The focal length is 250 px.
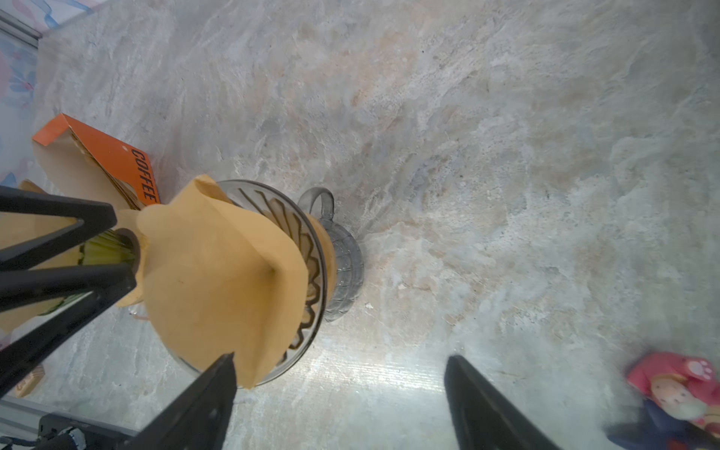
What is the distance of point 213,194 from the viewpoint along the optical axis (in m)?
0.143

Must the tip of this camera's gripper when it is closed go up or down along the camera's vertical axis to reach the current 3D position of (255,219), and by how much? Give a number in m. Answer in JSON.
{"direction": "up", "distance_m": 0.053}

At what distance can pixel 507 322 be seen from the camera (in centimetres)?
24.7

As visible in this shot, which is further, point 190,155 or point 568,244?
point 190,155

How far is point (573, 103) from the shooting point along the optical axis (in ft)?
0.805

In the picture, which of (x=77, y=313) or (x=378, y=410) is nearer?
(x=77, y=313)

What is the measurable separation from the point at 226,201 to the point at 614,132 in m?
0.338

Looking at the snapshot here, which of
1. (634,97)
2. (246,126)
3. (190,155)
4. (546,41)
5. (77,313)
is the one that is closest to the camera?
(77,313)

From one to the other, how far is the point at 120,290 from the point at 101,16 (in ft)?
2.227

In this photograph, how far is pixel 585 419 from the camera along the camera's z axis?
0.222 meters

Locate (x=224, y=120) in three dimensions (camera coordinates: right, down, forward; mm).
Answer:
(-175, -147, 380)

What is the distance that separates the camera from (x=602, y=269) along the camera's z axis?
0.228 m

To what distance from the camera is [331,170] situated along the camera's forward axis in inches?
12.59

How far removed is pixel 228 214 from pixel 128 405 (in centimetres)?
45.1

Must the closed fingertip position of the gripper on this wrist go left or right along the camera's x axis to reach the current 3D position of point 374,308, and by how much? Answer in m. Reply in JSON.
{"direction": "right", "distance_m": 0.039}

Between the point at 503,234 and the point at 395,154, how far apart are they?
0.140 meters

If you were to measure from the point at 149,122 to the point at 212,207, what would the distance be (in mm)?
413

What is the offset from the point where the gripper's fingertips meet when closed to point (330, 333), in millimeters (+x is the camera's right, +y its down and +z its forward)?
(-12, 71, 207)

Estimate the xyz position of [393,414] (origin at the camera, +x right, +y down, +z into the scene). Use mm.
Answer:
(57, 191, 272)

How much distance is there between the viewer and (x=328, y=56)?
0.335 metres

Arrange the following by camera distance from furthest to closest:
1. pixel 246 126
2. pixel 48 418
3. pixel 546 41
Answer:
1. pixel 48 418
2. pixel 246 126
3. pixel 546 41

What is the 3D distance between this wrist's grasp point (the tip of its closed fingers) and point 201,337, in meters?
0.099

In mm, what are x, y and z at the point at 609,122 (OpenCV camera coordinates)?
(251, -90, 236)

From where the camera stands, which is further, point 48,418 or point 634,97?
point 48,418

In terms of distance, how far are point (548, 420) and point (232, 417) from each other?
11.44 inches

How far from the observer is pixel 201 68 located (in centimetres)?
40.5

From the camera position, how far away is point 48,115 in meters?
0.533
